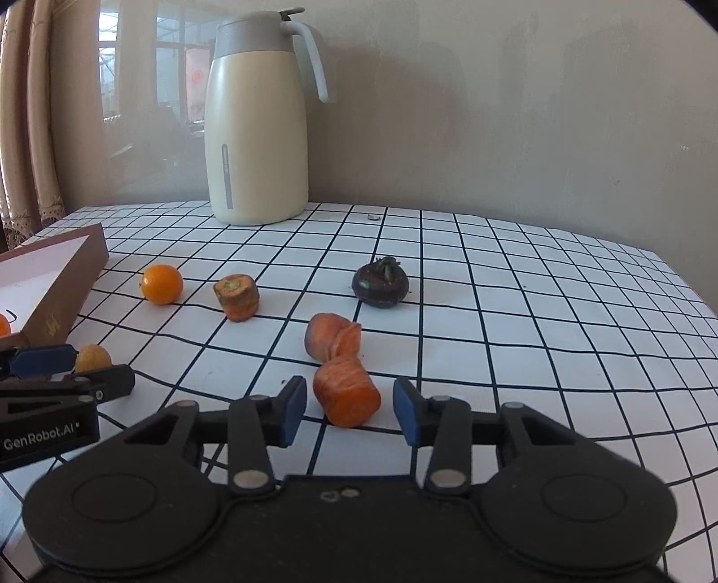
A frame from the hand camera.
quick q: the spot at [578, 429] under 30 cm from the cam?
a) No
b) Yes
b

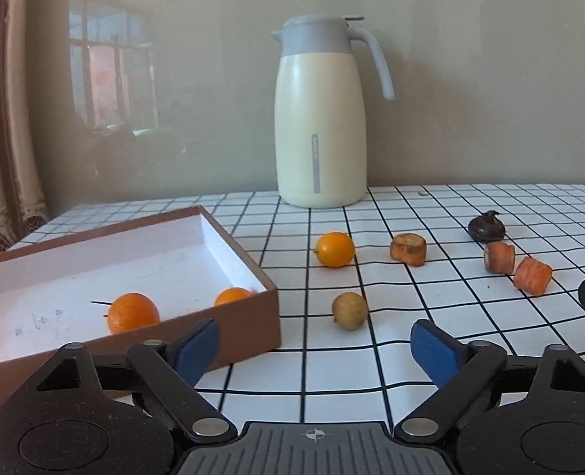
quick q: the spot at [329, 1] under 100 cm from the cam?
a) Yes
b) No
a

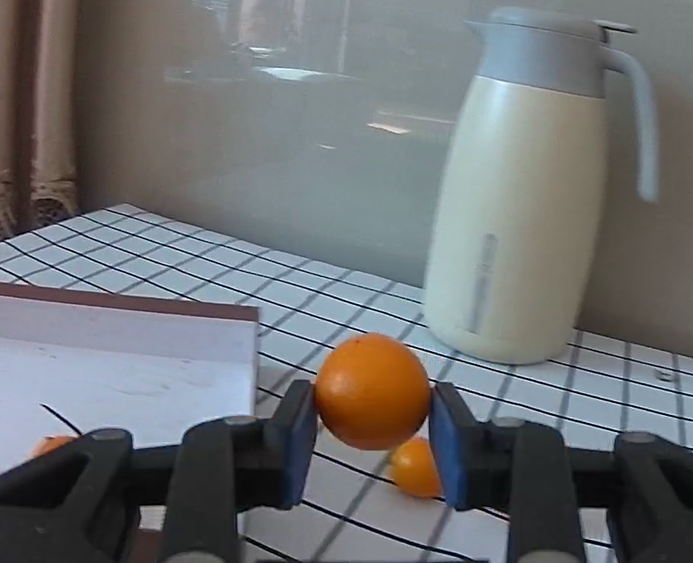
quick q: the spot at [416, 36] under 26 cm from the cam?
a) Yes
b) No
b

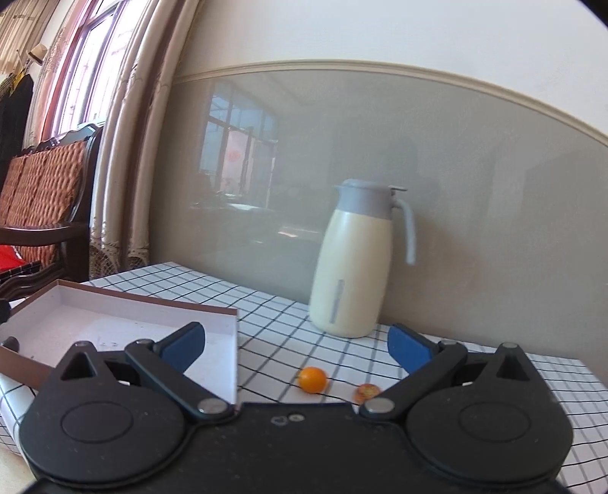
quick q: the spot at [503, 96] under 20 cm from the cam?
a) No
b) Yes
a

